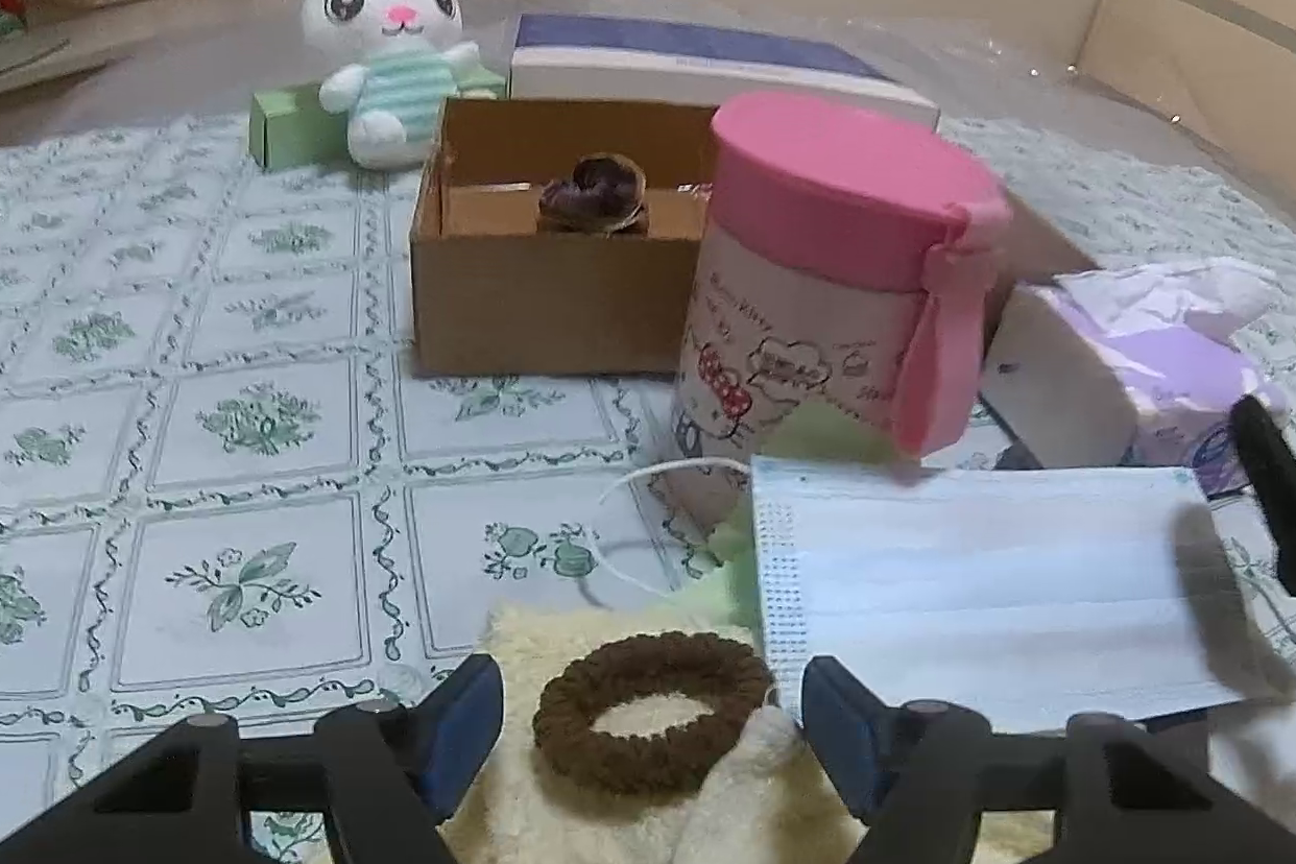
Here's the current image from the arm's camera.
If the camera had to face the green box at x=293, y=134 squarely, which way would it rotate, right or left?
Left
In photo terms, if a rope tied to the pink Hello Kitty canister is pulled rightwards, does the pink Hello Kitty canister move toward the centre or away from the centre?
Away from the centre
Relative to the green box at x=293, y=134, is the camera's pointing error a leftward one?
No
